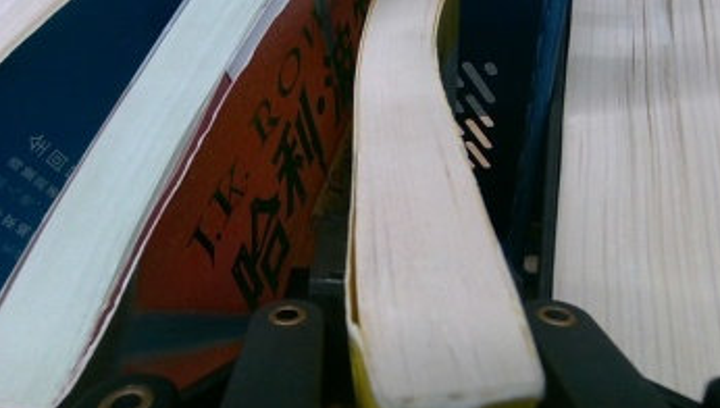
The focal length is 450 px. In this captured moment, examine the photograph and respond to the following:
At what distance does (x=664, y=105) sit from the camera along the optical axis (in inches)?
4.04

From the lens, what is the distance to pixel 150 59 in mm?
86

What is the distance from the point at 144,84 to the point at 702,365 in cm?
10.5

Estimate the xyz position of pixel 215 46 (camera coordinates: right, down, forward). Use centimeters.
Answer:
(-2.7, -3.0, 8.6)

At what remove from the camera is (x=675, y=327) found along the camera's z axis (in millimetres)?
74

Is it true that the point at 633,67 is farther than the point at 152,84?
Yes

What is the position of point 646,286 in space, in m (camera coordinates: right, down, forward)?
(0.051, 0.015, 0.080)

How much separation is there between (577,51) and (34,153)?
0.462 ft

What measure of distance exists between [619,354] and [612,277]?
20 mm

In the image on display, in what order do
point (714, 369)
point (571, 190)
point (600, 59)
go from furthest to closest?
point (600, 59), point (571, 190), point (714, 369)

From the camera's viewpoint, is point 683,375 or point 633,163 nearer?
point 683,375

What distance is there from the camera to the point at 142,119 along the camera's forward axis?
0.078 m

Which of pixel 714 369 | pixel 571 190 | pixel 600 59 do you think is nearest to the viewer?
pixel 714 369

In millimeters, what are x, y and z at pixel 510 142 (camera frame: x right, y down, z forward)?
(86, -35, 259)

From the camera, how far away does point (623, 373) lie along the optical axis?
6.2 cm

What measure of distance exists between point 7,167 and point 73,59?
0.104 ft

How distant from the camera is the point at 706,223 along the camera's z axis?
8.4 cm

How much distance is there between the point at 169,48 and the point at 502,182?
0.240m

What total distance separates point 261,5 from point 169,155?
0.129 ft

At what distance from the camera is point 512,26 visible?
0.201 m

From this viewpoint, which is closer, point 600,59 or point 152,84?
point 152,84

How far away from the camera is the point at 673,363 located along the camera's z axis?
0.234ft

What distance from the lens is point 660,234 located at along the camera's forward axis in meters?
0.085
